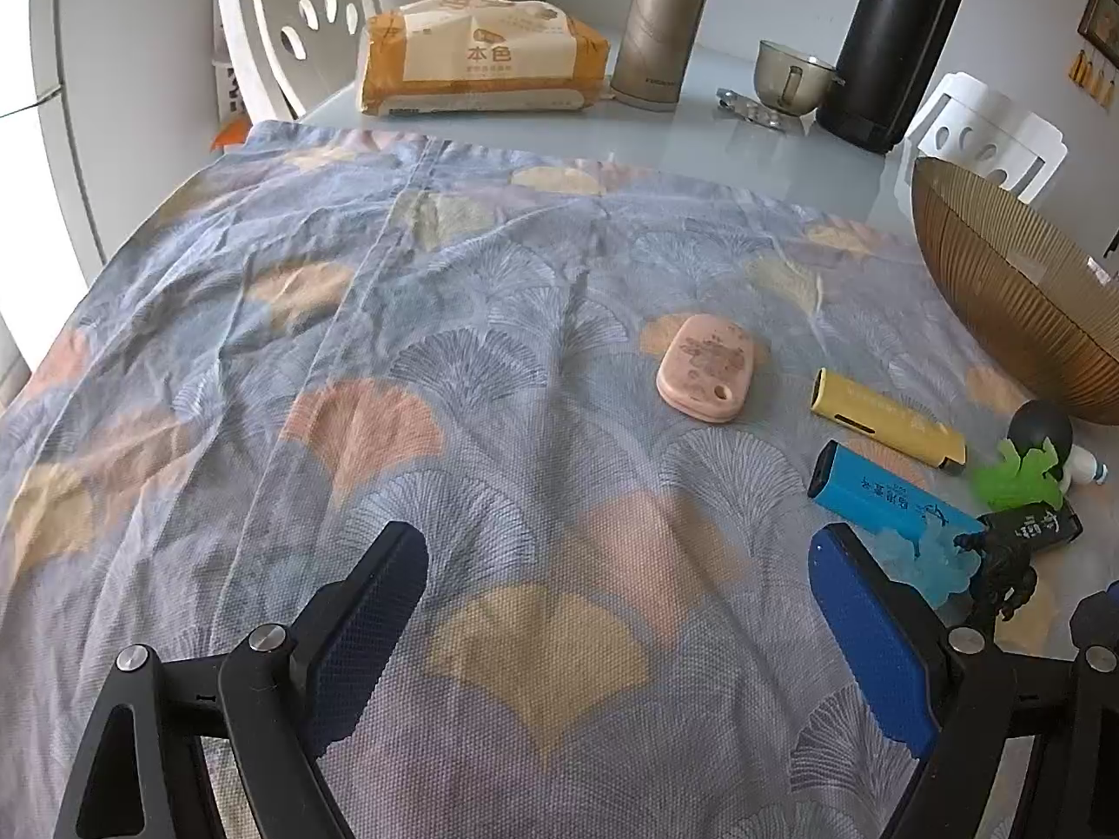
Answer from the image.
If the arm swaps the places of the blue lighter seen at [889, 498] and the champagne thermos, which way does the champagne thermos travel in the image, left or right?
right
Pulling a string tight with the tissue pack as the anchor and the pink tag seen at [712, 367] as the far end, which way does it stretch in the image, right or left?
right
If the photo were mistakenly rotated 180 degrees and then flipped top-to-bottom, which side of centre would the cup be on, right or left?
left
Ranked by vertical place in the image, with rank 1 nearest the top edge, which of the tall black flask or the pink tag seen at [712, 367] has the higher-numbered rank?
the pink tag
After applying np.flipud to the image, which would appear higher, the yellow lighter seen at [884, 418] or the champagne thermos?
the yellow lighter
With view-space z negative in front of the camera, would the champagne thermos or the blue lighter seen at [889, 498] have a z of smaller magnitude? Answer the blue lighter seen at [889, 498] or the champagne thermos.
the blue lighter
